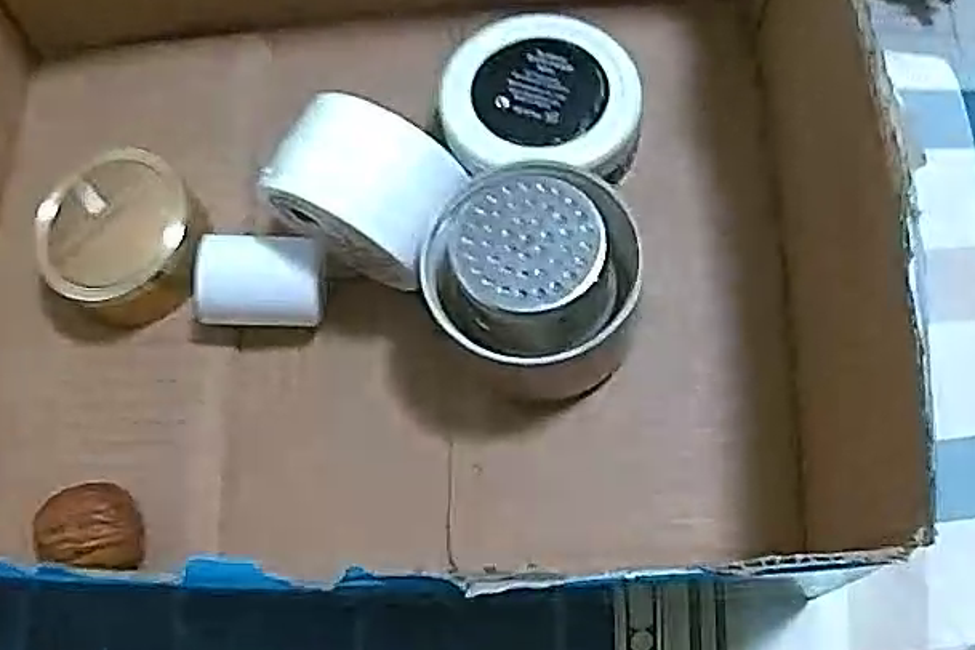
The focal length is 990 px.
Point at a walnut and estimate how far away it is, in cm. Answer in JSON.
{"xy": [90, 525], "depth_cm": 31.2}
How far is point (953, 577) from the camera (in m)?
0.316
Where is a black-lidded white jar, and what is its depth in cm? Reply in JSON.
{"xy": [543, 85], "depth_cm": 35.0}
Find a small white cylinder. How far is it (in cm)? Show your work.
Position in the image: (258, 277)
Endpoints: (193, 280), (324, 283)
Span in the image = sqrt((324 - 193)^2 + (283 - 280)^2) = 131 px
Actual span ≈ 4.7 cm
Depth = focal length * actual span / span in the image = 990 * 4.7 / 131 = 35.5 cm
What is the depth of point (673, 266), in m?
0.356
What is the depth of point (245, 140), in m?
0.387
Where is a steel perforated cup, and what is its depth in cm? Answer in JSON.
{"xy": [535, 274], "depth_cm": 29.6}
